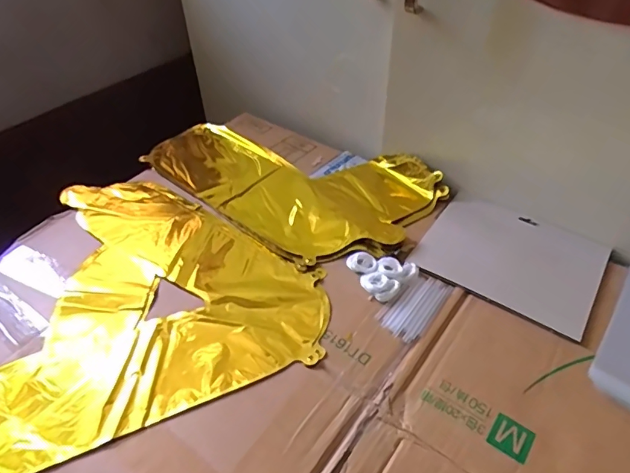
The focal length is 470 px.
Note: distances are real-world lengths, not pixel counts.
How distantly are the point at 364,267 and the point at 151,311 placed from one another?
9.47 inches

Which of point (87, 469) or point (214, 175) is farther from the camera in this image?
point (214, 175)

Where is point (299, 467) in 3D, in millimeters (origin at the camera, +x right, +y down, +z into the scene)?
(-13, 194, 393)

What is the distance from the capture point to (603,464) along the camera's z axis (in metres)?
0.391

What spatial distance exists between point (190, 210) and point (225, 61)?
543 mm

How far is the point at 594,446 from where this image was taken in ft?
1.314

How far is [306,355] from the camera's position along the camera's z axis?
46.5 cm

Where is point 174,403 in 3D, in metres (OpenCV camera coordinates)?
(-0.129, 0.153, 0.430)

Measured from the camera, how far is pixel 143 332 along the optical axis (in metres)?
0.485

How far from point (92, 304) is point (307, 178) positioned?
1.068 ft

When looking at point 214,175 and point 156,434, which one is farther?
point 214,175

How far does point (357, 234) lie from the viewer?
0.579 meters

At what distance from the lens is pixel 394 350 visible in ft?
1.547

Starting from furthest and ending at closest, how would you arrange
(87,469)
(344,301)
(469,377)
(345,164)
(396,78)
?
(345,164), (396,78), (344,301), (469,377), (87,469)

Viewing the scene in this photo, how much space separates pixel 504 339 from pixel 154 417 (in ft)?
1.149

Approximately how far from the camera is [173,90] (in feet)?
3.485

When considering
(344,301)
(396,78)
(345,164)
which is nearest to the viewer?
(344,301)

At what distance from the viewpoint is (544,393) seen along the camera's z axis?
0.437 m

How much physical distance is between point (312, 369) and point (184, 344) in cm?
13.2

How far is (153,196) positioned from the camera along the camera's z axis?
0.652 m

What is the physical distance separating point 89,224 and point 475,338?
0.485 meters

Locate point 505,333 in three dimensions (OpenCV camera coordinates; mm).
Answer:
(199, 102, 489)

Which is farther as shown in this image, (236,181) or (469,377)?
(236,181)
